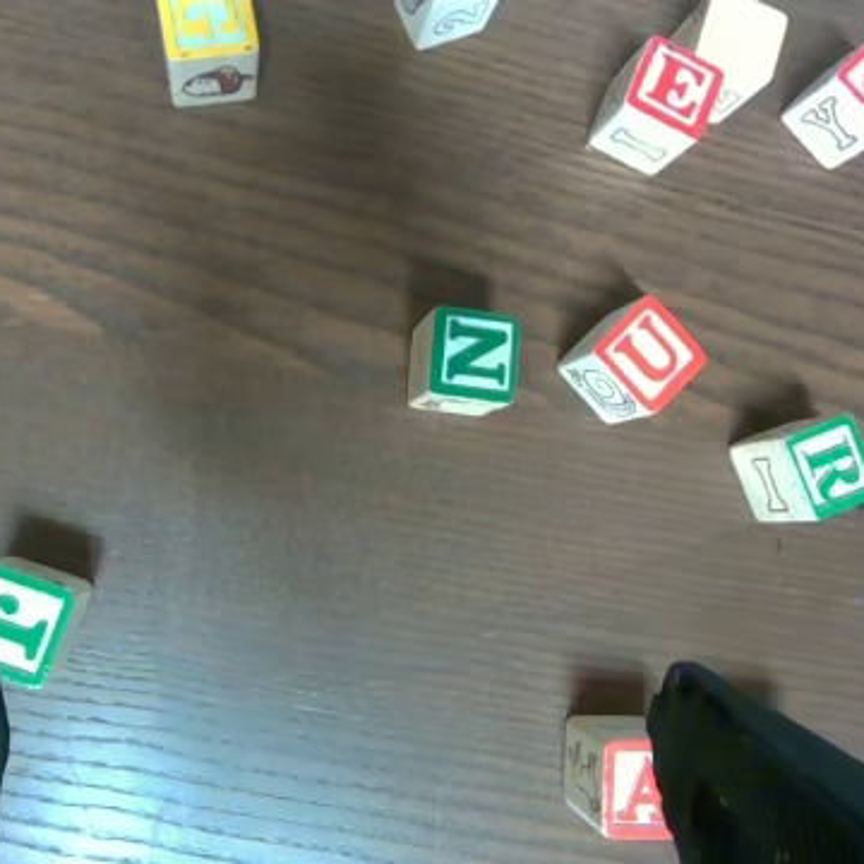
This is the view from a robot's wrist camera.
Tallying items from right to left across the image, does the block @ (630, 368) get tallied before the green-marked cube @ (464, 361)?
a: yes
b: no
a
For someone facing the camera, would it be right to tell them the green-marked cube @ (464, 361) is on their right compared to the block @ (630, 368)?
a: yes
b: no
a
